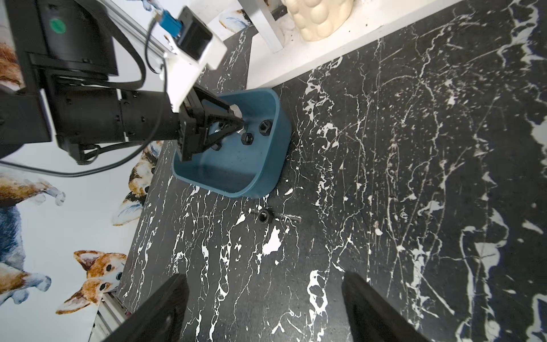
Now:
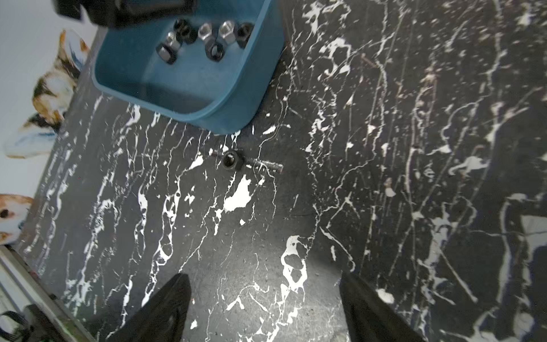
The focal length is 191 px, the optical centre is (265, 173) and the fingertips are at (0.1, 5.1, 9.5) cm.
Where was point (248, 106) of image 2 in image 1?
[273, 176]
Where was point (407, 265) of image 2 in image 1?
[399, 288]
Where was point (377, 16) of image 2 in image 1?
[352, 106]
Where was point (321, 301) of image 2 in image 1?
[340, 321]
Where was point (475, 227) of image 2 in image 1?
[443, 254]
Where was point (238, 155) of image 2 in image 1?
[269, 211]
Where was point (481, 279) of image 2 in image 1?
[454, 295]
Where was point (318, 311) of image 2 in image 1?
[339, 329]
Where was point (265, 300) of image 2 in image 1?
[299, 324]
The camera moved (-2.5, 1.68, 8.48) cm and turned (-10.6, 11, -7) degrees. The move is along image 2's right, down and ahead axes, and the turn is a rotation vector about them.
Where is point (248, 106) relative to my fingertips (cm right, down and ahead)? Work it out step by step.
In image 1: (273, 176)
Lens distortion: small, but non-square pixels can throw off triangulation
Depth by eye ~ 19.1 cm
Right of the camera ~ -1.8 cm
Down from the camera ~ -6.2 cm
Offset = (right, down, depth) - fingertips = (-1.8, -6.2, 19.1) - (0.1, 5.1, 9.5) = (-1.9, -11.3, 9.6) cm
Is that point where the fingertips would close? no
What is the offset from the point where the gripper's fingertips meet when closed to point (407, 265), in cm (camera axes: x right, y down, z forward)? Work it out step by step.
In image 1: (399, 288)
Lens distortion: small
Corrected for the turn = (399, 288) rotated by (10.6, -11, 7) degrees = (332, 247)
Parallax in x = 332 - 407 = -75 px
Pixels from centre = 332 - 265 = 67 px
Depth = (focal length * move right - pixels from centre * move ahead) / parallax = (191 * (-2.5) - 67 * 8.48) / (-75) = (-477.5 - 568.16) / (-75) = -1045.66 / (-75) = 13.9 cm
Right of the camera ~ 10.3 cm
Down from the camera ~ 6.3 cm
Offset = (right, down, depth) - fingertips = (10.3, 6.3, 13.9) - (0.1, 5.1, 9.5) = (10.2, 1.2, 4.4) cm
Is that point where the fingertips would close? no
